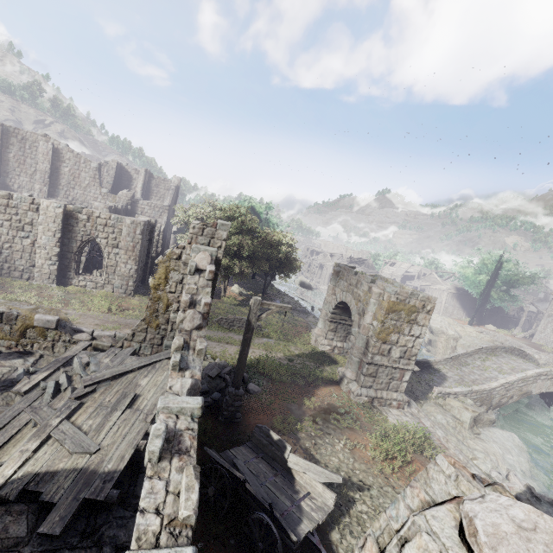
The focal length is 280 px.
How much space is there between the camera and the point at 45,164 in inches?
1329

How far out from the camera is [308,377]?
14.5 m

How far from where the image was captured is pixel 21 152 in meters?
33.2

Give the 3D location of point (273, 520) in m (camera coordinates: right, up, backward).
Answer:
(-0.07, -5.34, -6.05)

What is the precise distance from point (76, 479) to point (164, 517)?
3.01m

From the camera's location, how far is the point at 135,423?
6617 millimetres

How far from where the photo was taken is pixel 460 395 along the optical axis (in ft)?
58.5

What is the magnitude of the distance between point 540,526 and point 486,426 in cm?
2073

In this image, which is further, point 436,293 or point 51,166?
point 436,293

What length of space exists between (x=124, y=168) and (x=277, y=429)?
4790cm

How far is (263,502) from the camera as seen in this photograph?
627 cm

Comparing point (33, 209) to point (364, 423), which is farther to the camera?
point (33, 209)

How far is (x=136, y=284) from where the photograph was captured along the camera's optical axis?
21.8m

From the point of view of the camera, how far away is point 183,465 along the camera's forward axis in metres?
4.41

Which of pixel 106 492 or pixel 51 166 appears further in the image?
pixel 51 166

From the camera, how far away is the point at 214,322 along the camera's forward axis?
1916 cm

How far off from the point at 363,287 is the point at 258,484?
36.6 ft

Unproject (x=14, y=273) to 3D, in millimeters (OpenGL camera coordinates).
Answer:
(-18080, 208, -19062)

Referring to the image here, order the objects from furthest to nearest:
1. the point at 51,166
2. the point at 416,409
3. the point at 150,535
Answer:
the point at 51,166, the point at 416,409, the point at 150,535

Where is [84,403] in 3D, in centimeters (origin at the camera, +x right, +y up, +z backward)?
(-494, -325, -710)

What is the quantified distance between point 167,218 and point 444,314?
169 ft

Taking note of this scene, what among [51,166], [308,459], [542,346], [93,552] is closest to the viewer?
[93,552]

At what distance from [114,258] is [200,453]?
16.7m
